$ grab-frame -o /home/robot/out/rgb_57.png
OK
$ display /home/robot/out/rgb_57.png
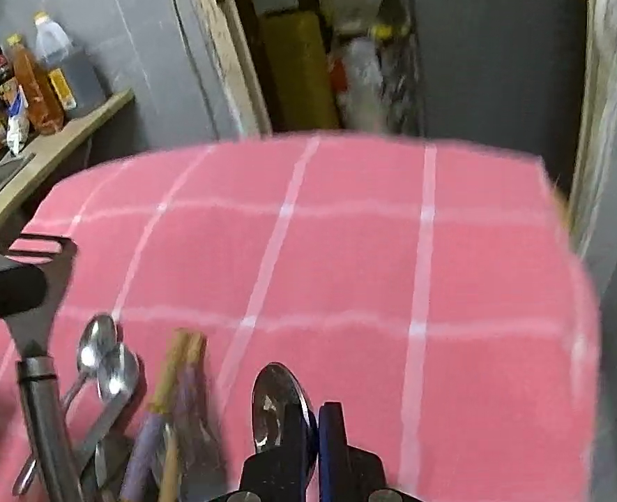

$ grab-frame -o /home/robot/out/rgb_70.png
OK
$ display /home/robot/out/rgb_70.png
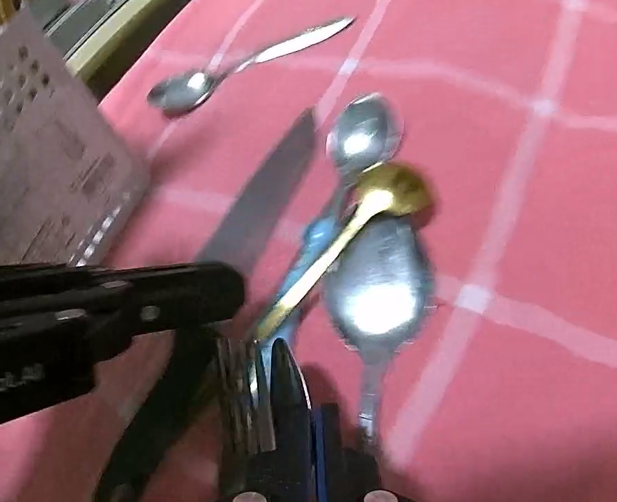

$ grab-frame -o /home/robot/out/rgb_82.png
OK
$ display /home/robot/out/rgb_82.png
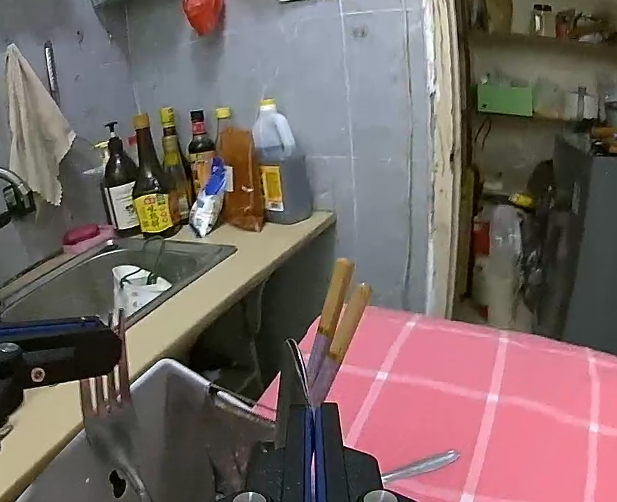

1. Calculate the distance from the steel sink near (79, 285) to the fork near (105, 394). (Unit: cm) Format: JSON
{"answer_cm": 76.8}
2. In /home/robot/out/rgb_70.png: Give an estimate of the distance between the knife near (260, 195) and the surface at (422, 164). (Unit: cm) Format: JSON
{"answer_cm": 7.8}
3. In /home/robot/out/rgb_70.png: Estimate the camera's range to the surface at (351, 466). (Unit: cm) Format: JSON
{"answer_cm": 8.9}
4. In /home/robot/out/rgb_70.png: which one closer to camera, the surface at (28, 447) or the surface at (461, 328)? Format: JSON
{"answer": "surface at (461, 328)"}
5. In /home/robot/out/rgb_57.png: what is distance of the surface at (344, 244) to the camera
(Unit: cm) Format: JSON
{"answer_cm": 28.2}
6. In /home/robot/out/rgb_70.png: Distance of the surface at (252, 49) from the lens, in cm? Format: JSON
{"answer_cm": 27.5}
